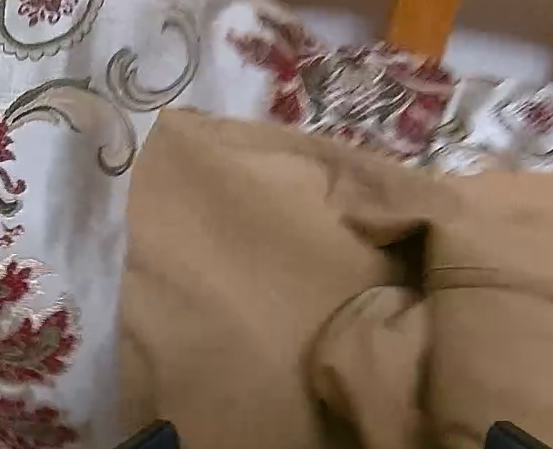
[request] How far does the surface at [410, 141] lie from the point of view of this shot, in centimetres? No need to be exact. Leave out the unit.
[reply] 30
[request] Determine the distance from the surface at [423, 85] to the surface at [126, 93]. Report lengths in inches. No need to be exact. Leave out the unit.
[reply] 7
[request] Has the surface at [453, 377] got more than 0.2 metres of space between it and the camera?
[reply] No.
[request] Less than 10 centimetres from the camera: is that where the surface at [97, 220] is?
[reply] No.
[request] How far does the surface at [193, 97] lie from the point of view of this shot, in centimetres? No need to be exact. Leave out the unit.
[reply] 28
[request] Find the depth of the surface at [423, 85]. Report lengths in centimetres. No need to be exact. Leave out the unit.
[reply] 34
